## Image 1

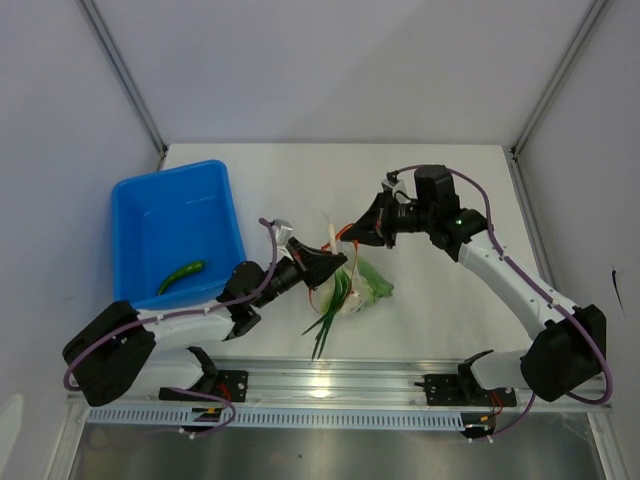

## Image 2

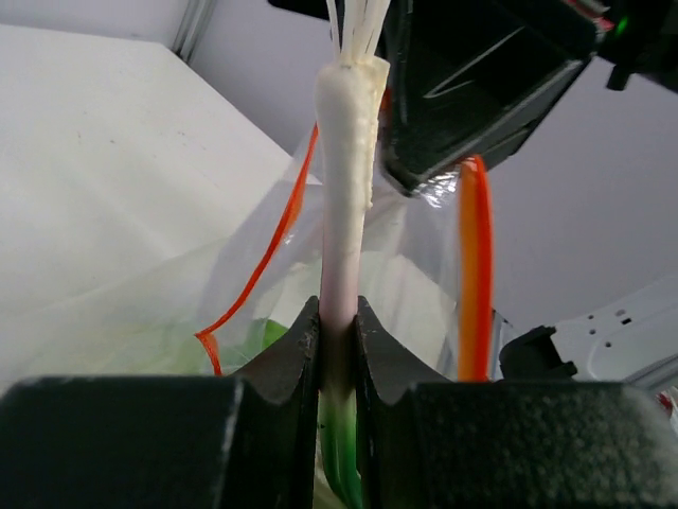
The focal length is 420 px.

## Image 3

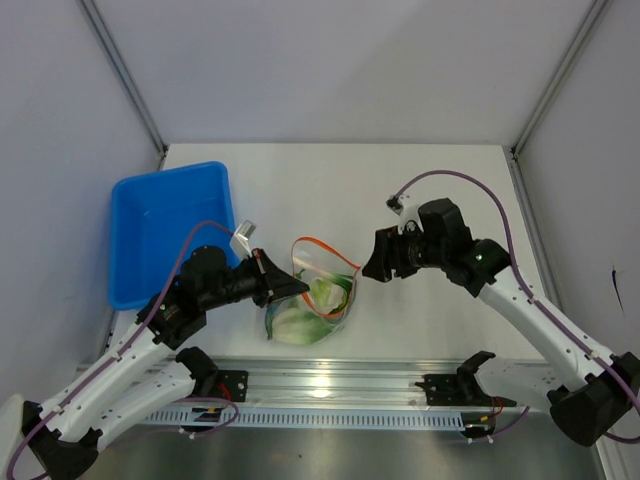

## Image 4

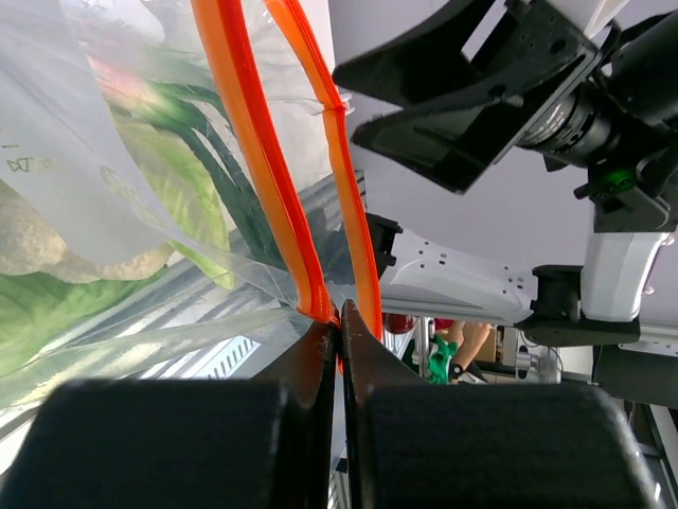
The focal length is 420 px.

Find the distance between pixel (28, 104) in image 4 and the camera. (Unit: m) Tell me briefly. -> Roughly 0.272 m.
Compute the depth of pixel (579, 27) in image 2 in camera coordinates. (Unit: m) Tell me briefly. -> 0.128 m from the camera.
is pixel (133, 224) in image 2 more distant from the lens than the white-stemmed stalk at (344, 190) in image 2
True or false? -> true
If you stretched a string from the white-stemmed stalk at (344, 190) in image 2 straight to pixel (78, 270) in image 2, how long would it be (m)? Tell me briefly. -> ~0.325 m
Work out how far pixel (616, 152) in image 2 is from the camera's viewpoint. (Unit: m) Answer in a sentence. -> The camera is 0.598 m from pixel (616, 152) in image 2.
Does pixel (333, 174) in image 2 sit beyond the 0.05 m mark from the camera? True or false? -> true
